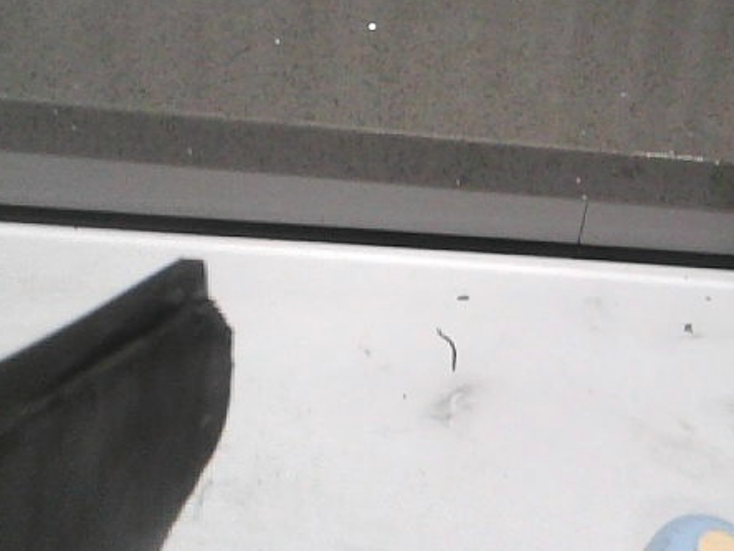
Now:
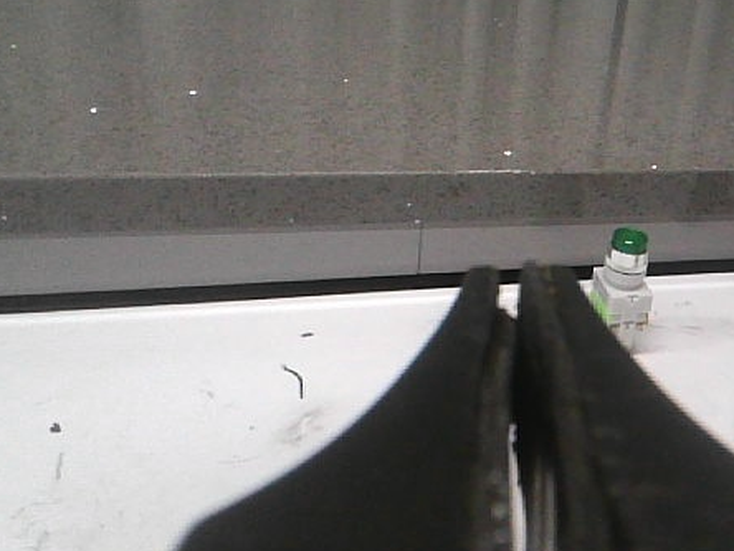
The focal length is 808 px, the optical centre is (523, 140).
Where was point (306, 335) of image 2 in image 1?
[462, 298]
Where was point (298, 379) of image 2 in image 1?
[451, 348]
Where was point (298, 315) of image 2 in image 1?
[456, 273]
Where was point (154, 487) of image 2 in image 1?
[310, 451]
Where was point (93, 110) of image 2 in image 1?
[277, 40]
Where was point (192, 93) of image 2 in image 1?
[371, 27]
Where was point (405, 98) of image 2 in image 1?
[583, 49]
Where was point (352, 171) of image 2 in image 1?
[523, 140]
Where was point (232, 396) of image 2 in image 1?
[388, 359]
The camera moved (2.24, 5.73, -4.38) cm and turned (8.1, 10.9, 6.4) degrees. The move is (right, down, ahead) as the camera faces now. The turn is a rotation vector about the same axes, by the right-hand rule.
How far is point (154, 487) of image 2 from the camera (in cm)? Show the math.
Match in image 1: (310, 451)
Lens distortion: small
Corrected for the turn = (310, 451) rotated by (-8.1, -10.9, -6.4) degrees = (161, 655)
Parallax in y = 655 - 487 = 168 px
Pixels from centre = 655 - 140 = 515 px
Depth = (focal length * move down - pixels from centre * move ahead) / parallax = (808 * 5.73 - 515 * (-4.38)) / 168 = (4629.84 - (-2255.7)) / 168 = 6885.54 / 168 = 41.0 cm
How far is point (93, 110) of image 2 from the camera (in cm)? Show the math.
Match in image 1: (277, 40)
Lens distortion: small
Corrected for the turn = (277, 40) rotated by (-8.1, -10.9, -6.4) degrees = (94, 191)
Parallax in y = 191 - 110 = 81 px
Pixels from centre = 191 - 140 = 51 px
Depth = (focal length * move down - pixels from centre * move ahead) / parallax = (808 * 5.73 - 51 * (-4.38)) / 81 = (4629.84 - (-223.38)) / 81 = 4853.22 / 81 = 59.9 cm
